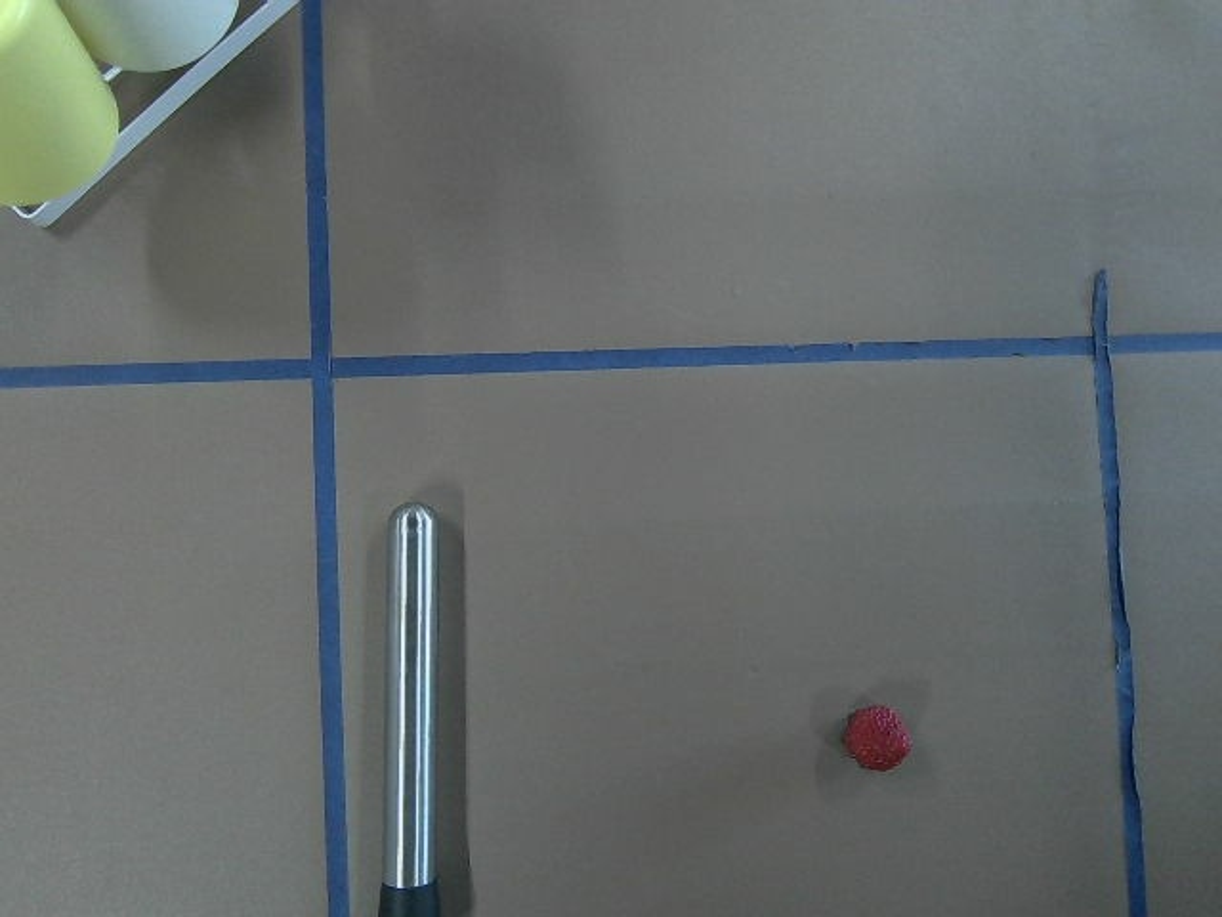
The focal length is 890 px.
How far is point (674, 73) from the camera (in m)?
0.453
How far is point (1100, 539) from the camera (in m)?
0.461
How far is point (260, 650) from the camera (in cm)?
42.1
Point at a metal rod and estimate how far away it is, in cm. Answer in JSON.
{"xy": [409, 864], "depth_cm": 40.2}
